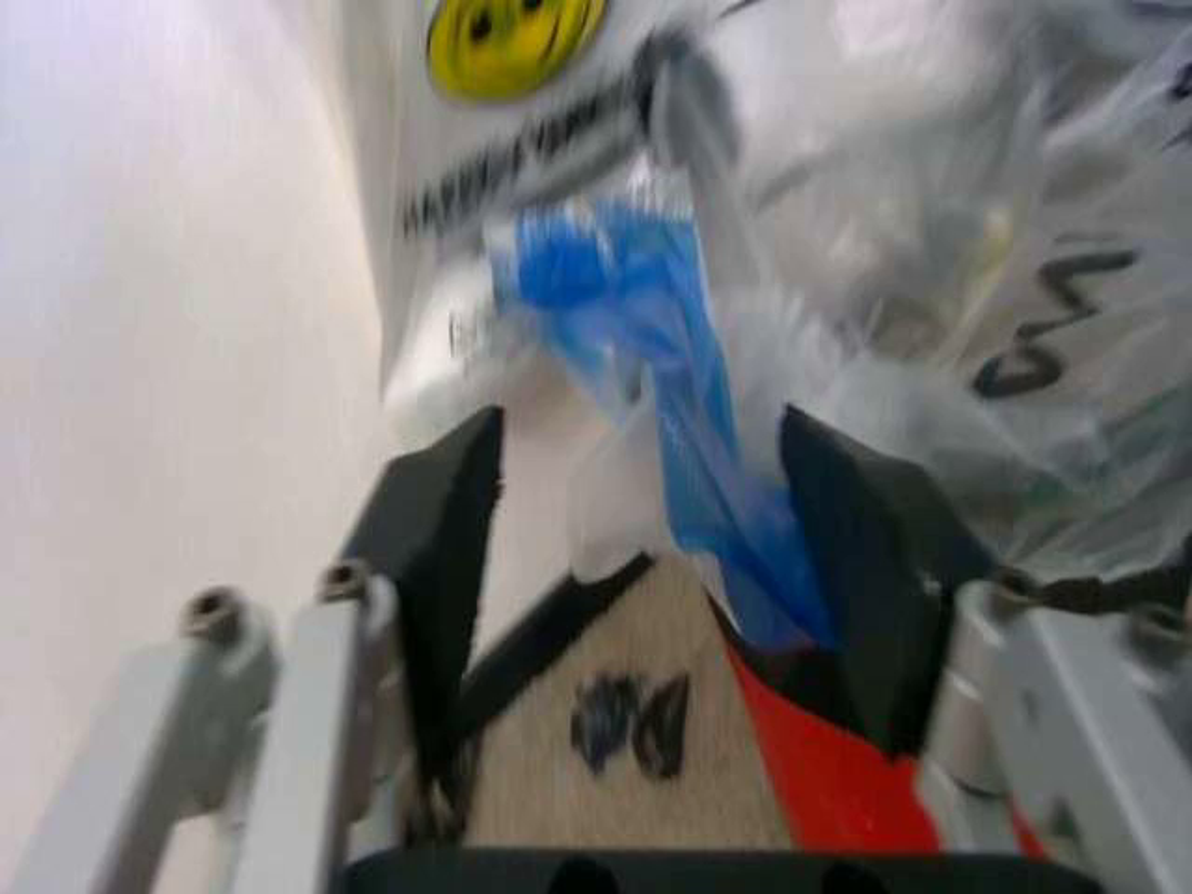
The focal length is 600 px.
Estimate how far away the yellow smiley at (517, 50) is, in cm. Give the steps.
Real span ≈ 9.6 cm
Edges: (429, 50), (582, 50)
Span in pixels = 582 − 429 = 153 px
Depth = focal length × real span ÷ span in pixels = 600 × 9.6 ÷ 153 = 37.6 cm
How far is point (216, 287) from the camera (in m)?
0.35
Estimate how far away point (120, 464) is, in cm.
34.9
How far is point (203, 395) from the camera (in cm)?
36.2
